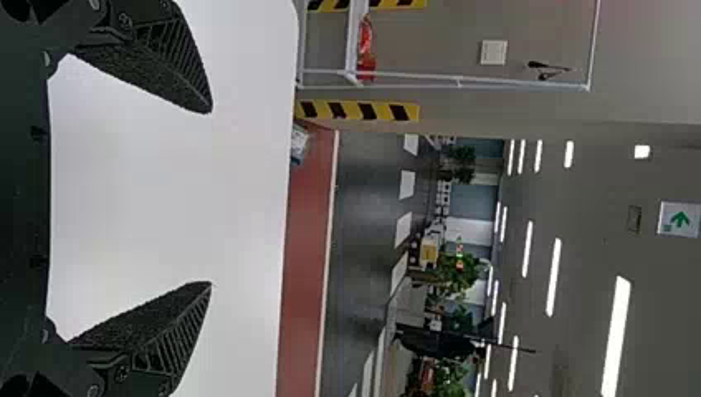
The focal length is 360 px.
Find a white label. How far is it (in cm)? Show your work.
Location: (680, 214)
Edge pixels: (678, 234), (680, 203)
Apparent span = √((680 − 678)² + (234 − 203)²) = 31 px
Real span ≈ 21.5 cm
Depth = focal length × real span ÷ apparent span = 360 × 21.5 ÷ 31 = 249.7 cm
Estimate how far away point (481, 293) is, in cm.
1091.6
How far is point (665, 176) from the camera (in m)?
2.988
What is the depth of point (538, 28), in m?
1.826
